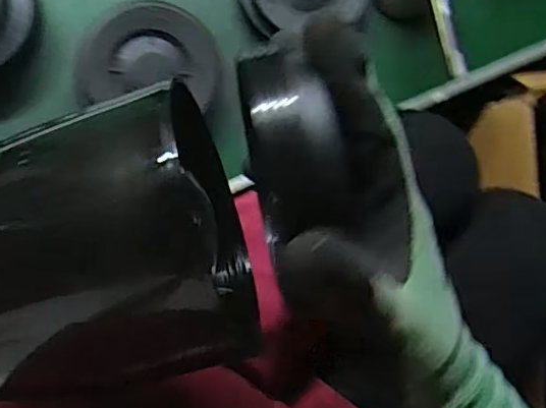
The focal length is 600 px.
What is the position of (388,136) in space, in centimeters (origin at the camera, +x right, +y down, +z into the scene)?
(4.4, -2.7, 24.7)

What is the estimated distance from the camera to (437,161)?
21.93 inches

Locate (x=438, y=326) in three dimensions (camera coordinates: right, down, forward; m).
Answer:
(0.067, 0.050, 0.263)

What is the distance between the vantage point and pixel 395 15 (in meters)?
0.582

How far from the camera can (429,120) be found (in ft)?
1.814

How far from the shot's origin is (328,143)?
22.7 cm

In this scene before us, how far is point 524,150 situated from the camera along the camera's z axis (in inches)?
24.60

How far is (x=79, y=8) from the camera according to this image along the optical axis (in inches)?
20.22

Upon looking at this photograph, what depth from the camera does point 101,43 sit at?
48.2cm

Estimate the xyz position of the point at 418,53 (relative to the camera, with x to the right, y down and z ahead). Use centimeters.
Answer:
(13.5, -14.5, 59.6)

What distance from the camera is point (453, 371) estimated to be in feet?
0.891

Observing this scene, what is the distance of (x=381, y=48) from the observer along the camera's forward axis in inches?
23.37

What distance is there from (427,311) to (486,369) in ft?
0.159
